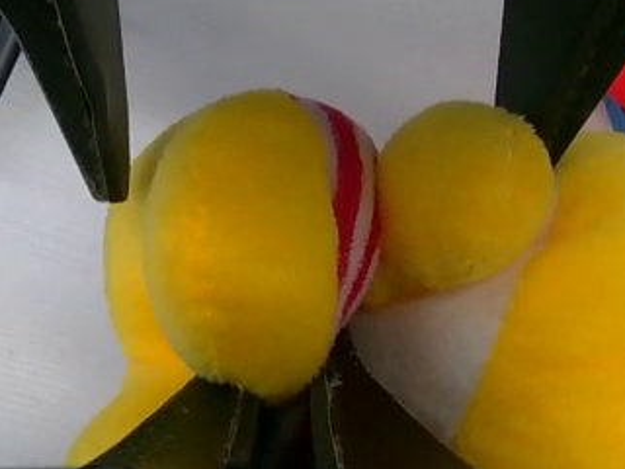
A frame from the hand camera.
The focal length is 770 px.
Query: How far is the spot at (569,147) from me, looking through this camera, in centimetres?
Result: 12.7
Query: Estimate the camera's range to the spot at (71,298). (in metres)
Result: 0.377
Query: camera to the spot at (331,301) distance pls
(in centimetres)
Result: 10.1
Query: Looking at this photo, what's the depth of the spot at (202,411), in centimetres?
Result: 9.5
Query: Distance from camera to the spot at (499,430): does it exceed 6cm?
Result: Yes.
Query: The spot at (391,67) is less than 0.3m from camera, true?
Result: No.
